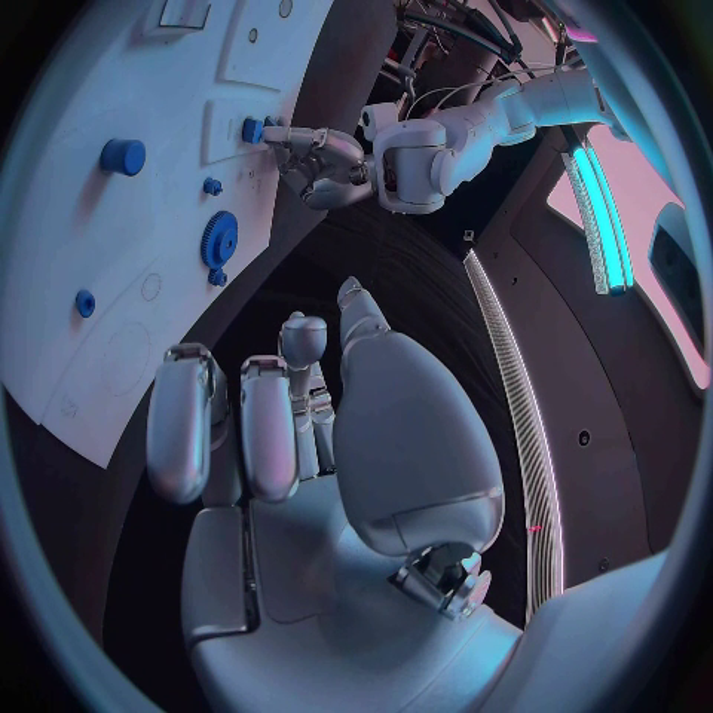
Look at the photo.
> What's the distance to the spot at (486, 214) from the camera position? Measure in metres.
2.247 m.
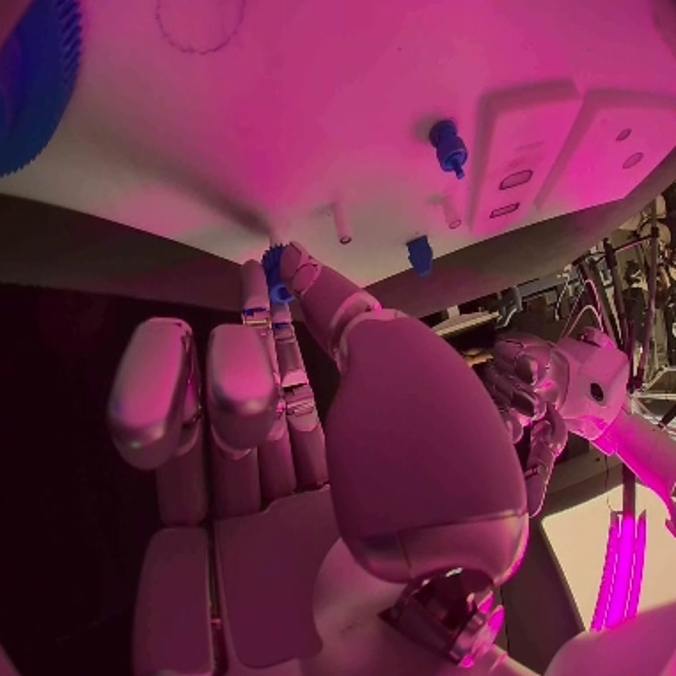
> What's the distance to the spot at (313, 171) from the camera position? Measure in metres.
0.102 m.
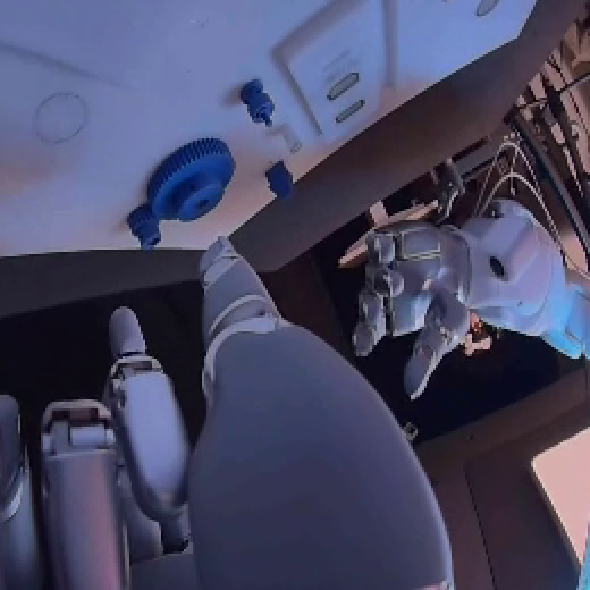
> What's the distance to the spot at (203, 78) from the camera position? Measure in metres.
0.133 m.
